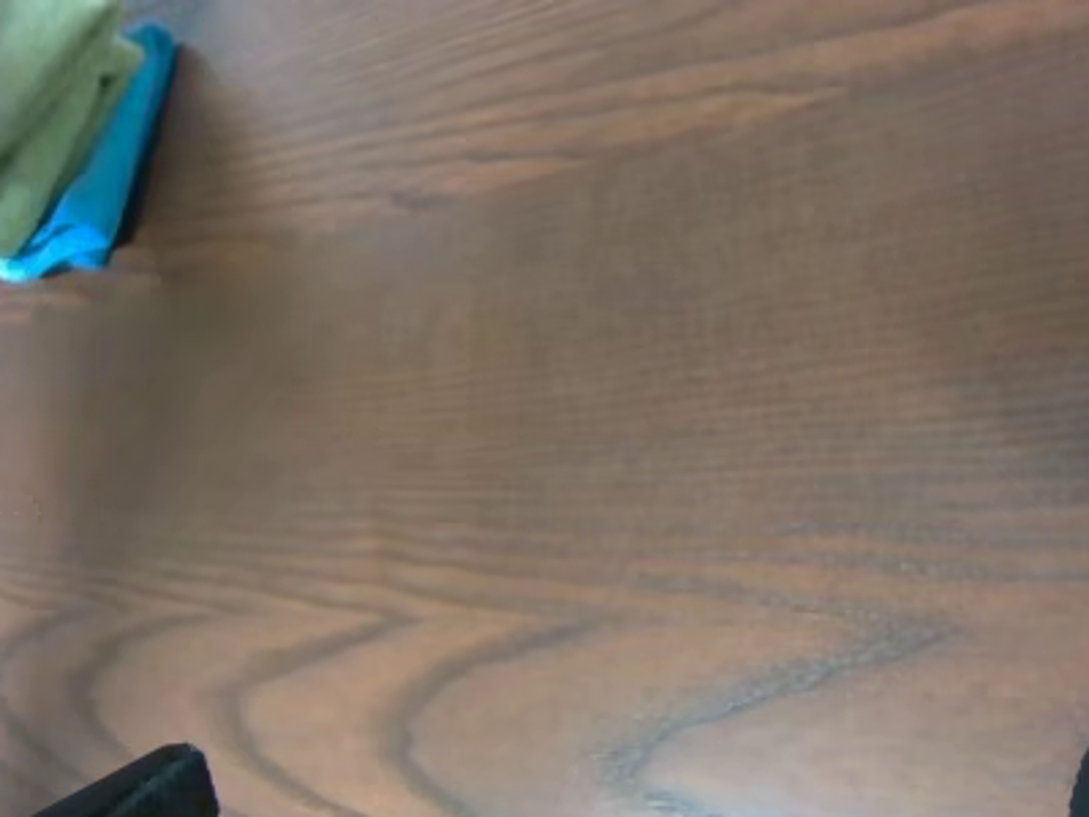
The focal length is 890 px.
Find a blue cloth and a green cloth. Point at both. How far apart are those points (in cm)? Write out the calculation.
Blue cloth: pixel (74, 241), depth: about 50.1 cm
Green cloth: pixel (6, 69), depth: about 46.9 cm
Gap in the image plane: about 8.5 cm
Depth gap = 50.1 - 46.9 = 3.2 cm
Distance = sqrt(gap in the image plane^2 + depth gap^2) = sqrt(8.5^2 + 3.2^2) = 9.1 cm
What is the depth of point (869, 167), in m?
0.286
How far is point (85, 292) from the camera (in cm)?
51.6
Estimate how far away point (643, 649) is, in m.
0.282
